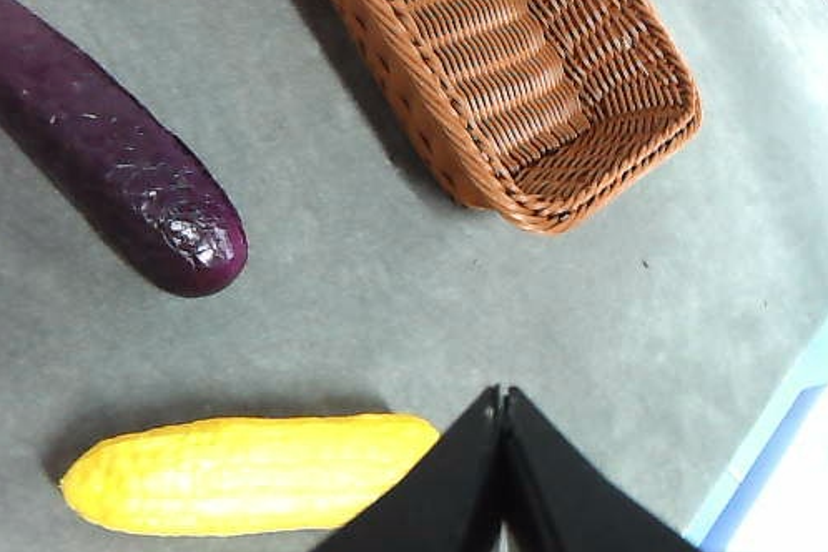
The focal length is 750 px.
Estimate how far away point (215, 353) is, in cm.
29.0
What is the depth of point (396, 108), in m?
0.373
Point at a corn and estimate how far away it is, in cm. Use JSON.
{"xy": [248, 474], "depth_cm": 24.6}
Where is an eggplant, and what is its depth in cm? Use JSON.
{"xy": [98, 135], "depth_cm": 25.5}
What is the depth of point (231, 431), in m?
0.251
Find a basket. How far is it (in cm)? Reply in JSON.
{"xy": [474, 19], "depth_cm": 42.9}
